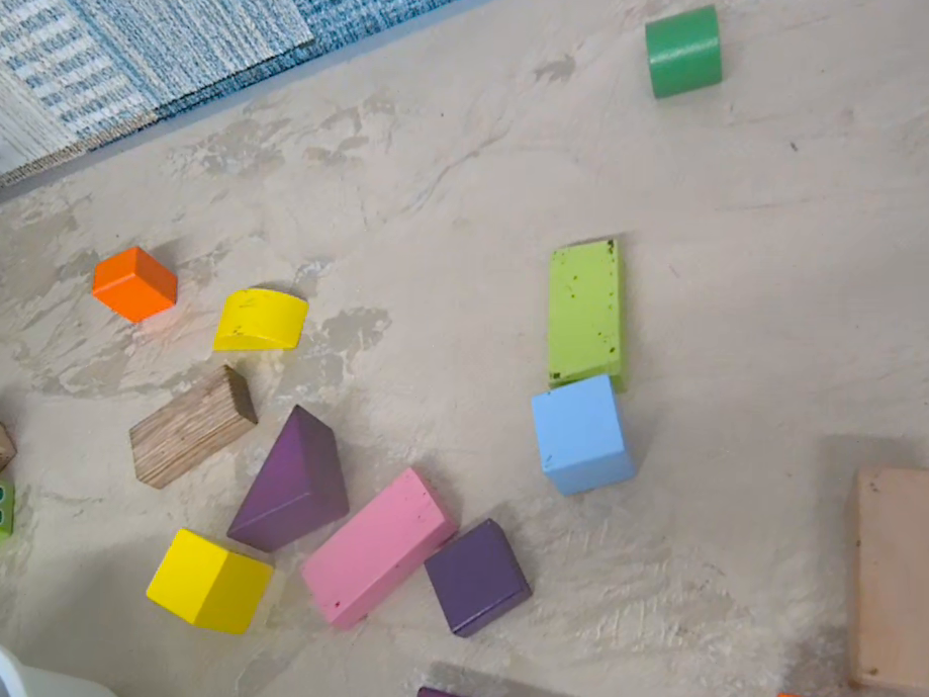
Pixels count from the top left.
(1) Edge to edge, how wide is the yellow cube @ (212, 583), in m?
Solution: 0.042 m wide.
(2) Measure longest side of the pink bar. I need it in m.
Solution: 0.062 m, roughly.
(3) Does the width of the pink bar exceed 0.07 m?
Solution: nope
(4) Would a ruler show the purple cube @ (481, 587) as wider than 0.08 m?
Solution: nope
